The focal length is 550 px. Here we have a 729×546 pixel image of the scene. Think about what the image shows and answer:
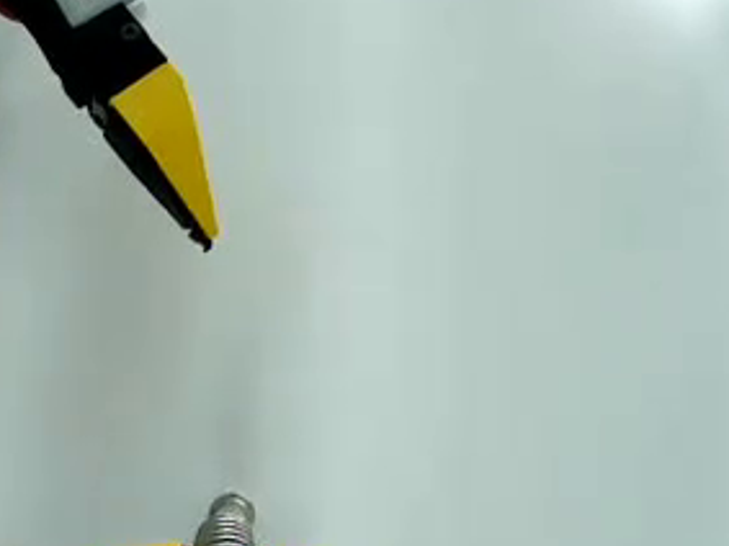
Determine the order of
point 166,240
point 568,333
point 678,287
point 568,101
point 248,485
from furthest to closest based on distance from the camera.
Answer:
point 568,101 → point 678,287 → point 568,333 → point 166,240 → point 248,485

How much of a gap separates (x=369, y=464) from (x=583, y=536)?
10.8cm

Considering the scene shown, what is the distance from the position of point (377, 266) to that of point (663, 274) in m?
0.16

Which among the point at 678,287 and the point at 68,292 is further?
the point at 678,287

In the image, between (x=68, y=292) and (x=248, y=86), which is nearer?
(x=68, y=292)

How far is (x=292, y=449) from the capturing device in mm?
199

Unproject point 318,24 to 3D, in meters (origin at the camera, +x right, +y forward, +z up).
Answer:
(-0.018, 0.269, 0.131)

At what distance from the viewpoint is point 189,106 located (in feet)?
0.42

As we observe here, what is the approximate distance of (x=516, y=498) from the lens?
0.692 feet

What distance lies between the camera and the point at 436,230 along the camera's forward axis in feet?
0.79

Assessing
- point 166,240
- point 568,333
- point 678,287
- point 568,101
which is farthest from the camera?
point 568,101

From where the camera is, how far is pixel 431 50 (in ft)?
0.91

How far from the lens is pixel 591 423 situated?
228mm

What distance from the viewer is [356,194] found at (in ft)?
0.78

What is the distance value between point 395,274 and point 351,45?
0.12 m

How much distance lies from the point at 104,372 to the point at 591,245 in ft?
0.75

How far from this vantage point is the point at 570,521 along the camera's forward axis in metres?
0.21

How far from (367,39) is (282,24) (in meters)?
0.04

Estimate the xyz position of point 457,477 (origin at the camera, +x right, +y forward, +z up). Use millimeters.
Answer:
(41, 209, -80)

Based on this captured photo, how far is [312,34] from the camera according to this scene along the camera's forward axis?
0.871ft

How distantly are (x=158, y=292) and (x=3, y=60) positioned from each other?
16.4 centimetres

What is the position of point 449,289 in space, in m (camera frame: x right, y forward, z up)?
(0.037, 0.233, -0.007)
